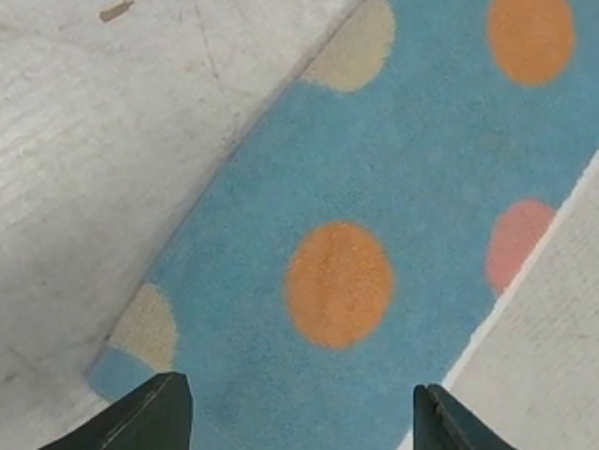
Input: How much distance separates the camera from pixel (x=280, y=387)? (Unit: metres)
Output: approx. 0.275 m
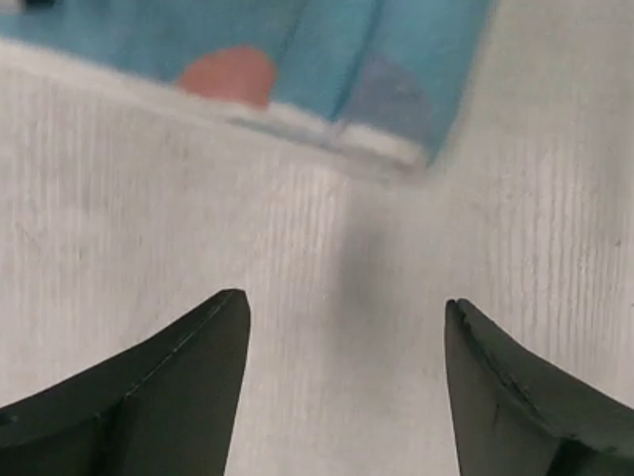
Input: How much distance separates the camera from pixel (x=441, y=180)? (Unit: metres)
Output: approx. 0.241 m
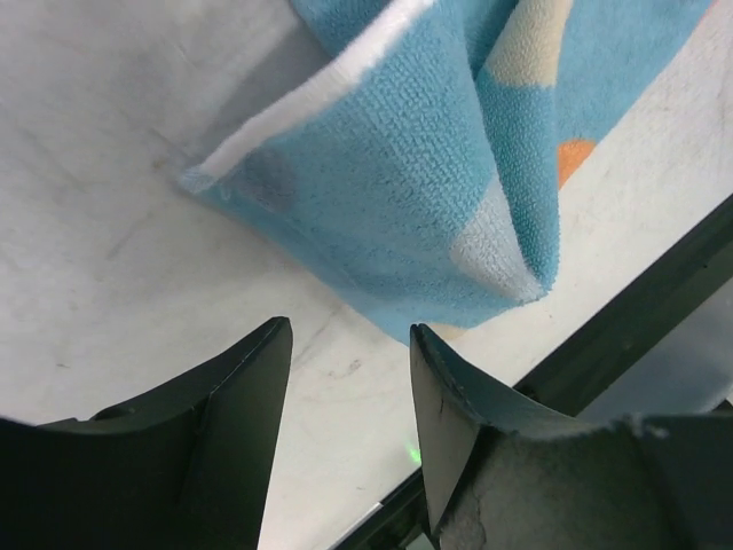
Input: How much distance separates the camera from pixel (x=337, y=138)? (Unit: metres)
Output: approx. 0.105 m
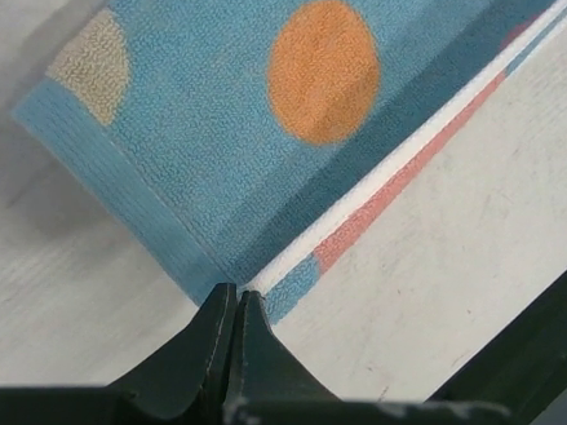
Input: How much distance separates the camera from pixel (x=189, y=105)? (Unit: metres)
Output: approx. 0.163 m
